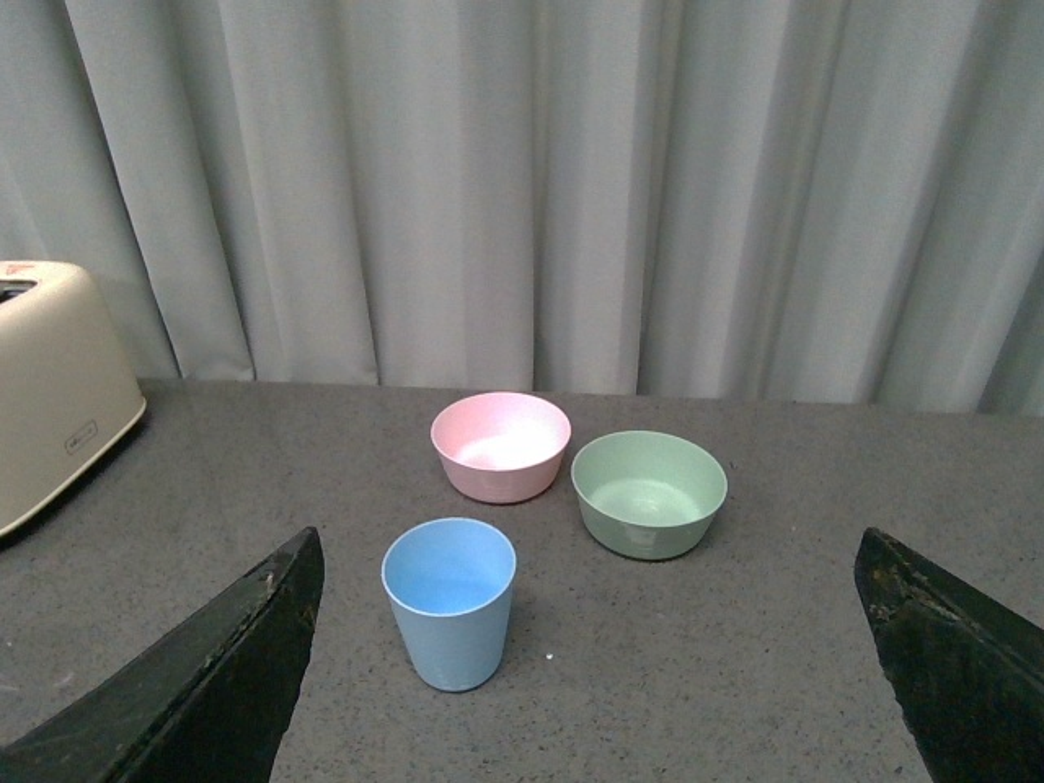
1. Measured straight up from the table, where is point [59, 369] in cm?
10.3cm
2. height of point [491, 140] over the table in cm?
26.1cm
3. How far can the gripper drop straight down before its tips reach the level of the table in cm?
28.2cm
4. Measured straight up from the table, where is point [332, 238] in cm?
16.9cm
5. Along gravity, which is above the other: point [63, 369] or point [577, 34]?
point [577, 34]
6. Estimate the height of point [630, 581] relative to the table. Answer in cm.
0.0cm
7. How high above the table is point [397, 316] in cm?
8.3cm
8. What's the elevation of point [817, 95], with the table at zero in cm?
29.4cm
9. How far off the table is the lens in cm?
35.3cm
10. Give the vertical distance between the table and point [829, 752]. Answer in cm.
0.0cm
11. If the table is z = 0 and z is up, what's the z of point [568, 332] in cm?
7.1cm
